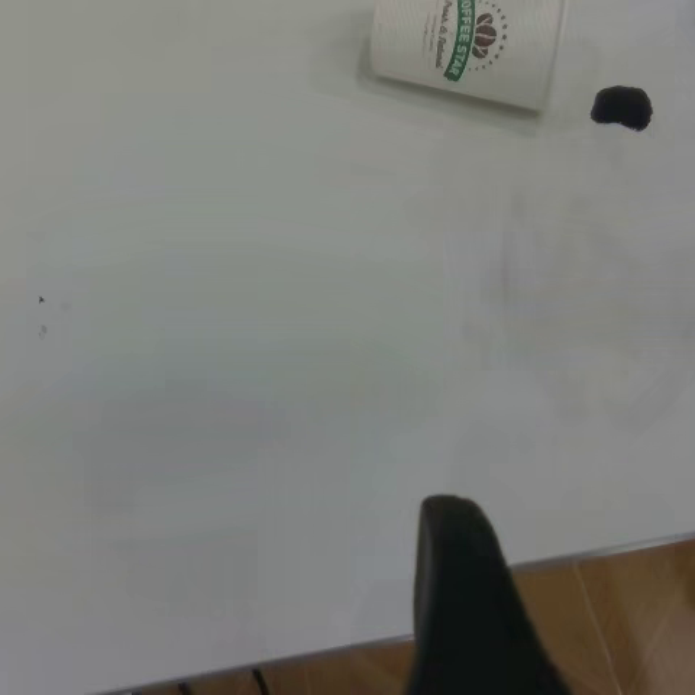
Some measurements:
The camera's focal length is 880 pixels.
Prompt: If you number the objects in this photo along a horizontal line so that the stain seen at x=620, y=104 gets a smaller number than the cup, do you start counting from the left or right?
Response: right

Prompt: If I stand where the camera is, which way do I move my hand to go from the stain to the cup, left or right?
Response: left

